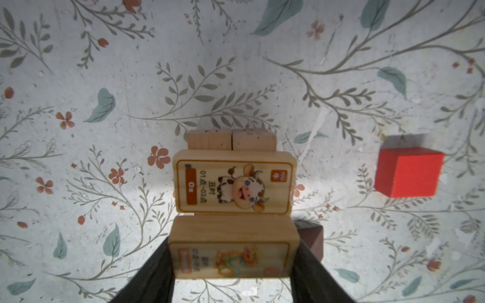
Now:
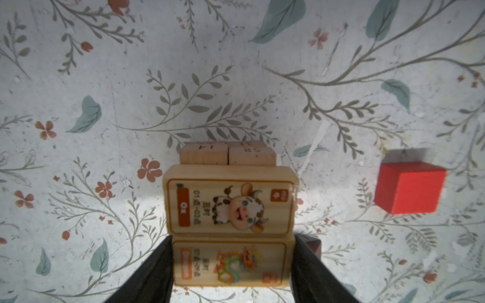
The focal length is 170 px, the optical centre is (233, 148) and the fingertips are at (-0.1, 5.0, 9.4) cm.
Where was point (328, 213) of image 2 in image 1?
[329, 199]
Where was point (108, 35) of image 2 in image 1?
[122, 31]
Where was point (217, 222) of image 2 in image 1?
[222, 201]
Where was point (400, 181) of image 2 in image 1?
[398, 164]
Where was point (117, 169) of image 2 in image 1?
[129, 157]
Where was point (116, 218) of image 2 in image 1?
[127, 203]
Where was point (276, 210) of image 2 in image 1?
[276, 190]
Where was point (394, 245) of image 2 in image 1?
[396, 231]
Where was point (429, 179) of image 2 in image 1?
[427, 163]
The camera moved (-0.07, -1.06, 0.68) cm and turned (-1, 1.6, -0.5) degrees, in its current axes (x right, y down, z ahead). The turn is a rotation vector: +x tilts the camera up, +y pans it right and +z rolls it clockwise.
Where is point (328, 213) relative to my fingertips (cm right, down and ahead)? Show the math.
Match in image 1: (329, 199)
Lens distortion: small
Corrected for the turn = (329, 199) rotated by (1, -1.6, 0.5) degrees = (322, 196)
Shift in y = 196 − 213 = -17 px
Pixels from centre = 196 − 148 = 48 px
Depth = (focal length × move down − pixels from centre × move ahead) ÷ shift = (170 × (-1.06) − 48 × 0.68) ÷ (-17) = (-180.2 − 32.64) ÷ (-17) = -212.84 ÷ (-17) = 12.5 cm
Right of the camera ≈ 7.0 cm
Down from the camera ≈ 4.5 cm
Offset = (right, down, depth) − fingertips = (7.0, 4.5, 12.5) − (-0.1, 5.0, 9.4) = (7.1, -0.5, 3.1) cm
Between the fingers? no
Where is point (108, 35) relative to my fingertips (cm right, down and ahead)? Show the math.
Match in image 1: (122, 31)
Lens distortion: small, but non-square pixels can throw off triangulation
Estimated depth ≈ 9.7 cm
Right of the camera ≈ -7.2 cm
Down from the camera ≈ -6.1 cm
Offset = (right, down, depth) − fingertips = (-7.2, -6.1, 9.7) − (-0.1, 5.0, 9.4) = (-7.1, -11.1, 0.3) cm
Between the fingers? no
